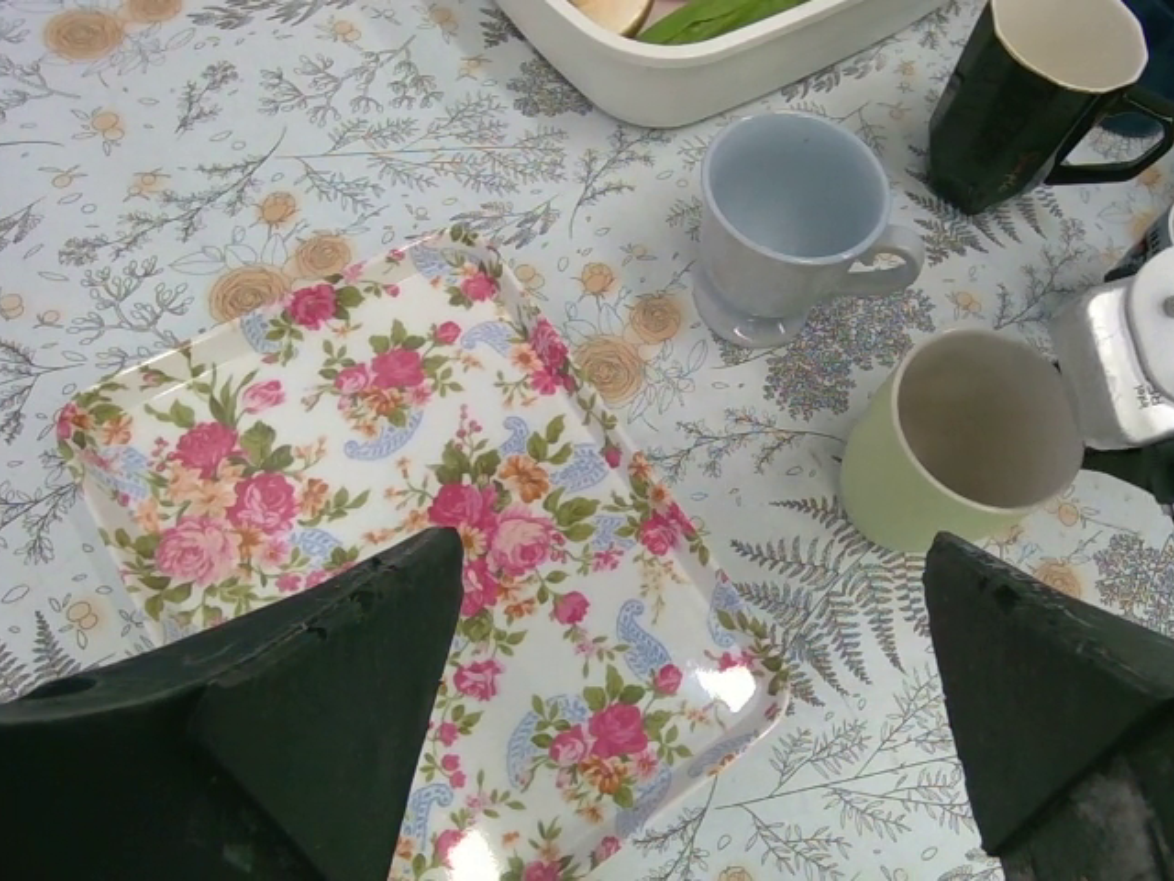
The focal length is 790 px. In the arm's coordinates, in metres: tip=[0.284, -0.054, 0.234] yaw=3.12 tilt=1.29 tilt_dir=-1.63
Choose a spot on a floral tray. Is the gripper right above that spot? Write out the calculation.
Floral tray: pixel (373, 413)
Where the gripper would land: (630, 689)
Gap right in the picture ≈ -0.129 m
Gap up in the picture ≈ 0.124 m
Picture right, in the arm's axes = (cos(yaw), sin(yaw)) = (cos(3.12), sin(3.12)) = (-1.000, 0.022)
Picture up, in the arm's axes = (-sin(yaw), cos(yaw)) = (-0.022, -1.000)
Move = gap right · picture right + gap up · picture up = -0.129 · (-1.000, 0.022) + 0.124 · (-0.022, -1.000) = (0.126, -0.127) m
Target = tip + move = (0.284, -0.054) + (0.126, -0.127) = (0.410, -0.181) m
Distance to move = √(0.126² + (-0.127)²) = 0.179 m
Lined up (within 0.02 m)? 0.179 ≥ 0.02, so no
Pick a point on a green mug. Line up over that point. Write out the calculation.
Green mug: pixel (962, 445)
Where the gripper would land: (630, 689)
Gap right in the picture ≈ 0.148 m
Gap up in the picture ≈ 0.106 m
Picture right, in the arm's axes = (cos(yaw), sin(yaw)) = (cos(3.12), sin(3.12)) = (-1.000, 0.022)
Picture up, in the arm's axes = (-sin(yaw), cos(yaw)) = (-0.022, -1.000)
Move = gap right · picture right + gap up · picture up = 0.148 · (-1.000, 0.022) + 0.106 · (-0.022, -1.000) = (-0.150, -0.103) m
Target = tip + move = (0.284, -0.054) + (-0.150, -0.103) = (0.134, -0.157) m
Distance to move = √((-0.150)² + (-0.103)²) = 0.182 m
Lined up to begin with (within 0.02 m)? 0.182 ≥ 0.02, so no
